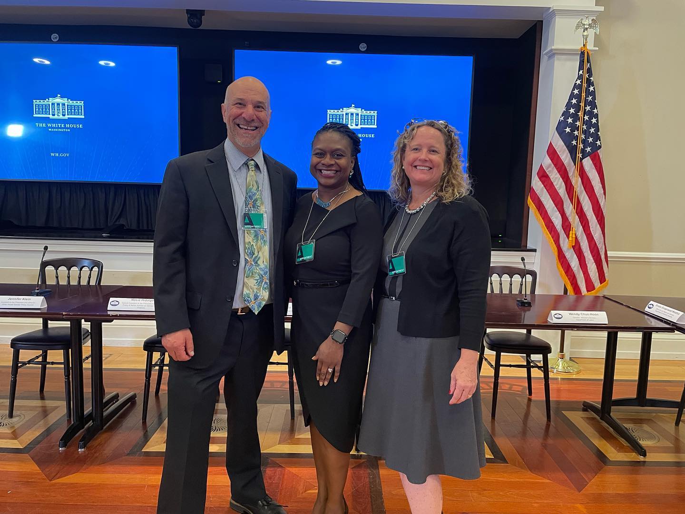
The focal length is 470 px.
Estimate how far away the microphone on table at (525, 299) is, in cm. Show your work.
Endpoints: (521, 257), (527, 306)
Physical span ~ 29.5 cm
Span in pixels = sqrt((527 - 521)**2 + (306 - 257)**2) = 49 px
Depth = focal length * physical span / span in pixels = 470 * 29.5 / 49 = 283.0 cm
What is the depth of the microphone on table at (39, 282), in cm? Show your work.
Endpoints: (47, 245), (34, 296)
Physical span ~ 30.9 cm
Span in pixels = sqrt((47 - 34)**2 + (296 - 245)**2) = 53 px
Depth = focal length * physical span / span in pixels = 470 * 30.9 / 53 = 274.0 cm
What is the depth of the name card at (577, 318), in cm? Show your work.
Endpoints: (548, 316), (607, 318)
Physical span ~ 31.7 cm
Span in pixels = sqrt((607 - 548)**2 + (318 - 316)**2) = 59 px
Depth = focal length * physical span / span in pixels = 470 * 31.7 / 59 = 252.5 cm
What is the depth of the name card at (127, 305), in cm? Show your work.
Endpoints: (107, 304), (154, 305)
Physical span ~ 24.4 cm
Span in pixels = sqrt((154 - 107)**2 + (305 - 304)**2) = 47 px
Depth = focal length * physical span / span in pixels = 470 * 24.4 / 47 = 244.0 cm
